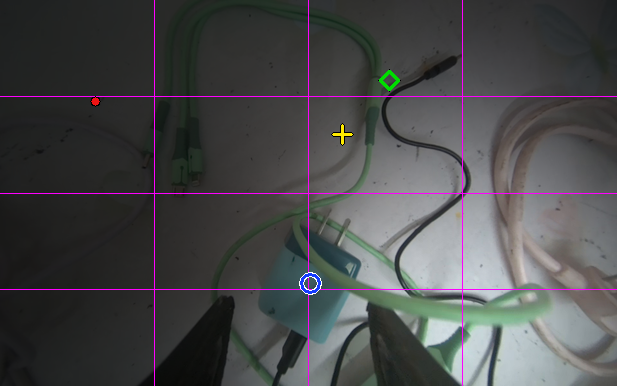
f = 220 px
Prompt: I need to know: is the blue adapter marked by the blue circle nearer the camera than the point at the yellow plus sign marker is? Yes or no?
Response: Yes.

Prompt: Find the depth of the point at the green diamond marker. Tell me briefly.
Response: Depth: 15 centimeters.

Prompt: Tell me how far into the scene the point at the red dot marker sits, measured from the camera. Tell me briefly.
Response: 13 centimeters from the camera.

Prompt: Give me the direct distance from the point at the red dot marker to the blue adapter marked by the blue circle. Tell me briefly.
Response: About 16 centimeters, straight-line.

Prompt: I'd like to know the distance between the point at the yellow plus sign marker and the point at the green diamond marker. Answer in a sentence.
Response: I get 5 centimeters.

